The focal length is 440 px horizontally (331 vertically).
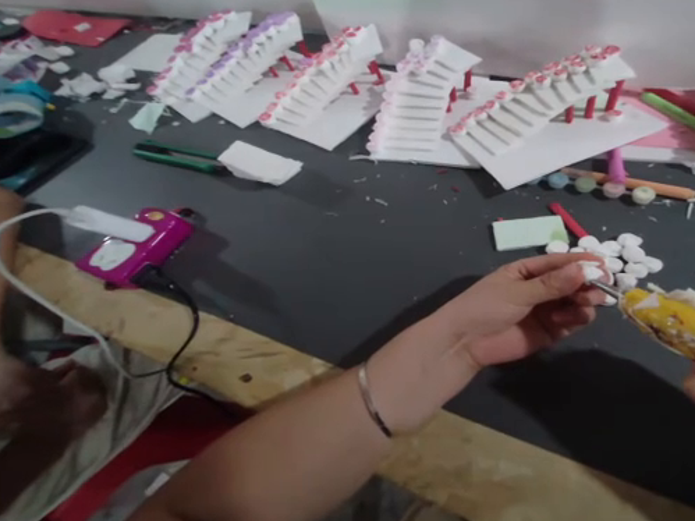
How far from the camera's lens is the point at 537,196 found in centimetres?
39.6

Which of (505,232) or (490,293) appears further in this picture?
(505,232)

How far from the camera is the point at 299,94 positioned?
53.8cm

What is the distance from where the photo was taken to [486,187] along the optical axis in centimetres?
41.8

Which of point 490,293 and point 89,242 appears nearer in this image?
point 490,293

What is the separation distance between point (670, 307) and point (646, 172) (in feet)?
0.869

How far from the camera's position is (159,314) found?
0.464 m

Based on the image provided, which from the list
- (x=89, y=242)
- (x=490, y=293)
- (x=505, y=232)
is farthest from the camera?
(x=89, y=242)

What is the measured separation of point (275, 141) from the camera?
53.6 centimetres

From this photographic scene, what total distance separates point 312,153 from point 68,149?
1.184 ft

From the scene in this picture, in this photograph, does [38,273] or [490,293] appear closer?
[490,293]

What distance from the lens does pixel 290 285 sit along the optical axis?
0.432 m

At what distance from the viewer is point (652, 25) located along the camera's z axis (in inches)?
13.04

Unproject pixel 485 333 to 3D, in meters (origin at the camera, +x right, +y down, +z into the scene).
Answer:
(0.093, 0.063, 0.294)

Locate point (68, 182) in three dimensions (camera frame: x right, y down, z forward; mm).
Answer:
(-342, -136, 606)

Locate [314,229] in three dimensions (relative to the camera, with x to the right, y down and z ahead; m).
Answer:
(-0.030, -0.044, 0.458)

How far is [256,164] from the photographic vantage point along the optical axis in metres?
0.483

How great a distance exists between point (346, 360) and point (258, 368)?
74 mm

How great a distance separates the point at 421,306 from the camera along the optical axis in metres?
0.382

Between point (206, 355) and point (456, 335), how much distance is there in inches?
9.09

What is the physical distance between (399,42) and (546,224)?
1.209ft

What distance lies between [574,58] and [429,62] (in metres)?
0.154

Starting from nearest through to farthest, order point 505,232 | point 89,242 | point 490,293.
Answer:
point 490,293
point 505,232
point 89,242
